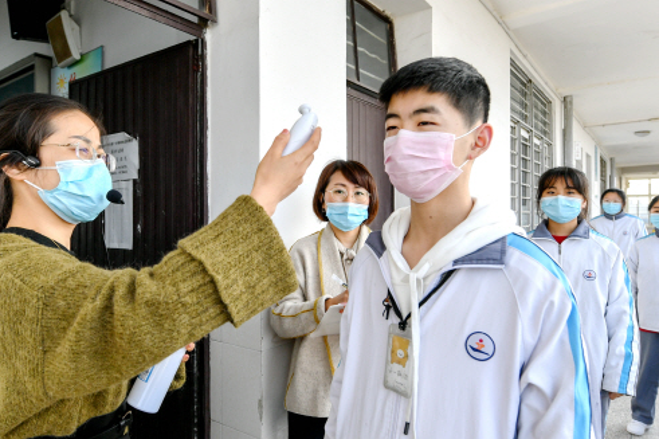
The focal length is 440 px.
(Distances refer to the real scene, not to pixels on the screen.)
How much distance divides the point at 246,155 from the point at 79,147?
810 millimetres

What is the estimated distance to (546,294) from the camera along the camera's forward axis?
0.90 metres

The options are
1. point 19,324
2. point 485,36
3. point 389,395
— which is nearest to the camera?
point 19,324

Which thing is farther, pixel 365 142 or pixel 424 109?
pixel 365 142

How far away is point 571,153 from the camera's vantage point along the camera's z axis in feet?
25.0

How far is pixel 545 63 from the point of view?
612 centimetres

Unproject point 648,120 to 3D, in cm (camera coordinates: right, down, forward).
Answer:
(678, -209, 968)

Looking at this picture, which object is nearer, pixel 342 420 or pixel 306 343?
pixel 342 420

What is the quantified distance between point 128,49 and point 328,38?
3.81 feet

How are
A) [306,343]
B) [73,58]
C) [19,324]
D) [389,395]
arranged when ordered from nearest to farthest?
[19,324] → [389,395] → [306,343] → [73,58]

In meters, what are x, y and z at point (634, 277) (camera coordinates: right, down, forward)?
(2.47, 0.48, 3.62)

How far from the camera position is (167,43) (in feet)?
7.41

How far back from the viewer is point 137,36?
95.6 inches

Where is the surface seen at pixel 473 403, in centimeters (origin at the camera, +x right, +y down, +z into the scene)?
(30, 39, 92)

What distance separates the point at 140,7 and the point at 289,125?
28.7 inches

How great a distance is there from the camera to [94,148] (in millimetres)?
1116

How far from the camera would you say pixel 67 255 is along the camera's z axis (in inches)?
34.5

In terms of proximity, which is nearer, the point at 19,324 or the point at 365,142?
the point at 19,324

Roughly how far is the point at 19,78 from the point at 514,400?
3.97 m

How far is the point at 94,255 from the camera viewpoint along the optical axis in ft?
8.37

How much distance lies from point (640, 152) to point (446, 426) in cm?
1706

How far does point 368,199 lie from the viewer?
2.01 m

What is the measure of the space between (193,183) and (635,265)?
3.55m
